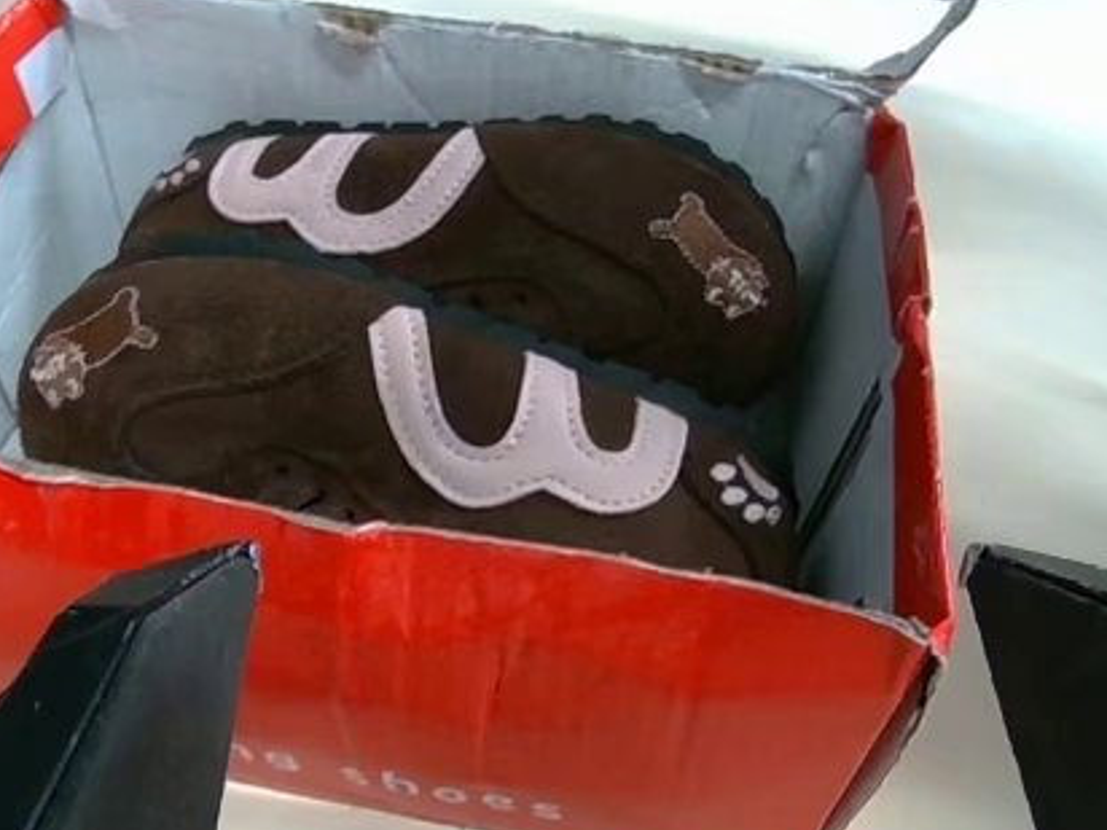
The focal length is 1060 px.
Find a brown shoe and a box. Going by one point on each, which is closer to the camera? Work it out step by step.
Brown shoe: pixel (603, 237), depth ≈ 22.3 cm
Box: pixel (597, 702), depth ≈ 16.3 cm
Comparison: 16.3 < 22.3
Closer: box
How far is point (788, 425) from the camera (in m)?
0.25
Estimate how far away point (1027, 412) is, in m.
0.29
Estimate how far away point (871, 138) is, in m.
0.23
